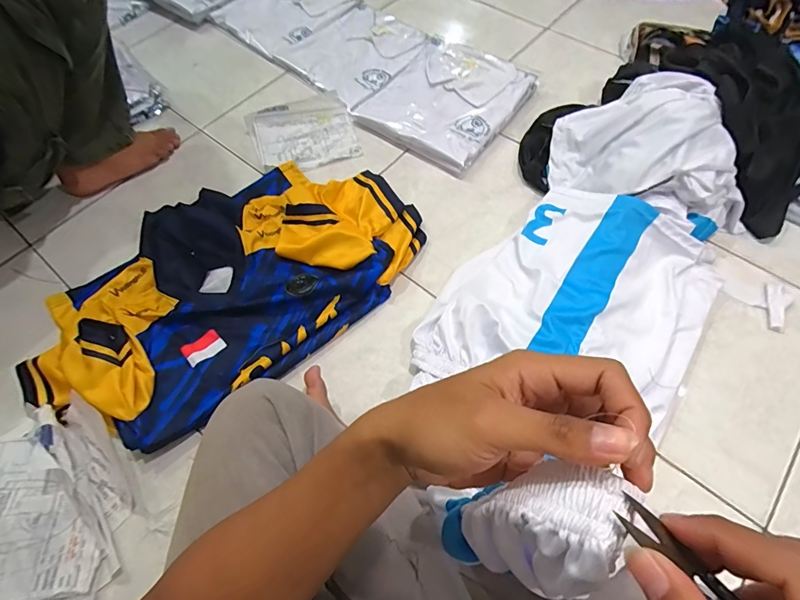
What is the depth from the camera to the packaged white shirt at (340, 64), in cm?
99.3
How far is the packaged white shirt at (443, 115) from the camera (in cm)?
91.0
